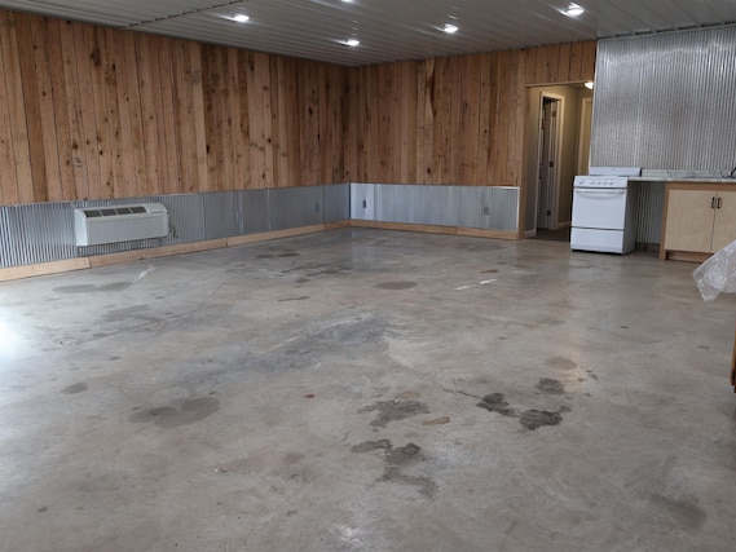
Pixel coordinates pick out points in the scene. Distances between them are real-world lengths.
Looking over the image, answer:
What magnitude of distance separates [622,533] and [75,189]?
6.62m

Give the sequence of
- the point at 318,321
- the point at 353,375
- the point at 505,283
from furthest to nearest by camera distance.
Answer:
the point at 505,283, the point at 318,321, the point at 353,375

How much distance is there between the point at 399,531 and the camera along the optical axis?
6.63 feet

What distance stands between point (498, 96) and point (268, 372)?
6663 mm

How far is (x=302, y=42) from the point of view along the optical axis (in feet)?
26.0

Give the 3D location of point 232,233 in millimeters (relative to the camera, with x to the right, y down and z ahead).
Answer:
(-1972, -619, 8606)

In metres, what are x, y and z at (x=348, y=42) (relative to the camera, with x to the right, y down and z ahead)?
(-0.26, -3.14, 7.96)

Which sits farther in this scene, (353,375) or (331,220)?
(331,220)

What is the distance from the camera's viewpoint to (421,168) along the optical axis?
9783mm

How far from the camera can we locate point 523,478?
2352 millimetres

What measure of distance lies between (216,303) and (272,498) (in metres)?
3.21

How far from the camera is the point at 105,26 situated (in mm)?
6764

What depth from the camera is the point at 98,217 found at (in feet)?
22.2

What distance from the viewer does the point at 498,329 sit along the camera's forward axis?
14.3ft

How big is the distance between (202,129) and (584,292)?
5.40m

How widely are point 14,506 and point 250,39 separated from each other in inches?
267

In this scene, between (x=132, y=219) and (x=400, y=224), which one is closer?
(x=132, y=219)

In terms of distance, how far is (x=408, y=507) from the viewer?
2166 millimetres

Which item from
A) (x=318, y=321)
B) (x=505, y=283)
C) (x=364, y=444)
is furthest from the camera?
(x=505, y=283)

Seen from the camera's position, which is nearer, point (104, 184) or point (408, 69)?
point (104, 184)

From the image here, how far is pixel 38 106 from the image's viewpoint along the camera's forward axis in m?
6.35

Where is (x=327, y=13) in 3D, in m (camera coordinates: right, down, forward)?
(-0.43, -2.81, 6.35)

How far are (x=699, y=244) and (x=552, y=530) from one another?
589 centimetres
